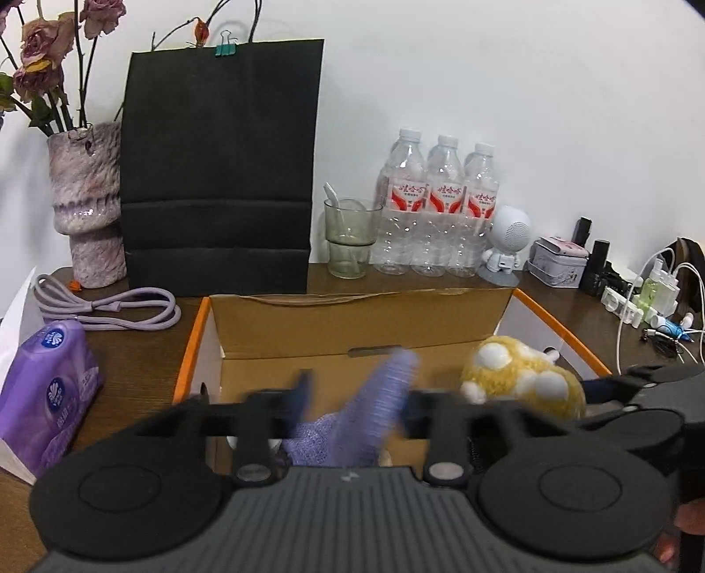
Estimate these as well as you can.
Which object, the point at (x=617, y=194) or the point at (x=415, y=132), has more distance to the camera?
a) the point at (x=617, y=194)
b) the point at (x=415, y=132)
a
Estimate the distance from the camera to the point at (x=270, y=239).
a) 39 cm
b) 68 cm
a
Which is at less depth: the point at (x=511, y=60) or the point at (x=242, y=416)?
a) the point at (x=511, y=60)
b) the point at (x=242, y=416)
b
